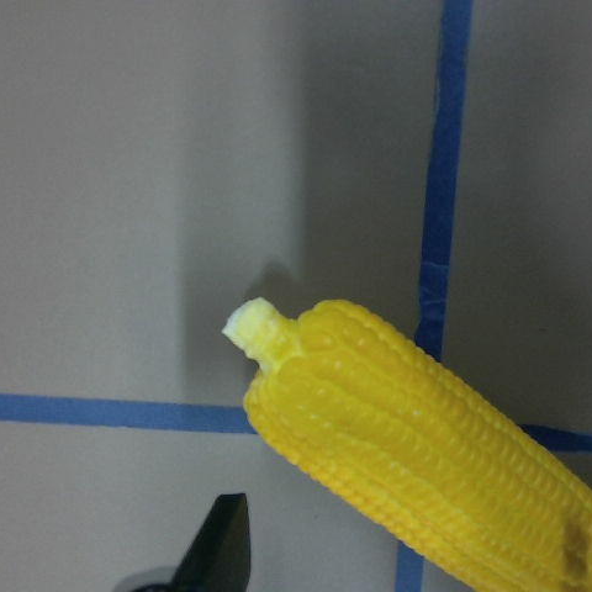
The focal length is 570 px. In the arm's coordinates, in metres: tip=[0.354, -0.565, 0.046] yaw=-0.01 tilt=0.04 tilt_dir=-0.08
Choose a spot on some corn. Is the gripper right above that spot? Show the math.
Corn: pixel (421, 444)
Going straight down, the gripper lands at: (416, 493)
Offset right in the picture ≈ 0.001 m
Offset up in the picture ≈ 0.015 m
Picture right, in the arm's axes = (cos(yaw), sin(yaw)) = (cos(-0.01), sin(-0.01)) = (1.000, -0.010)
Picture up, in the arm's axes = (-sin(yaw), cos(yaw)) = (0.010, 1.000)
Move = offset right × picture right + offset up × picture up = 0.001 × (1.000, -0.010) + 0.015 × (0.010, 1.000) = (0.001, 0.015) m
New position = tip + move = (0.354, -0.565) + (0.001, 0.015) = (0.355, -0.550) m
Length of the move = √(0.001² + 0.015²) = 0.015 m
Lined up (within 0.02 m)? 0.015 < 0.02, so yes
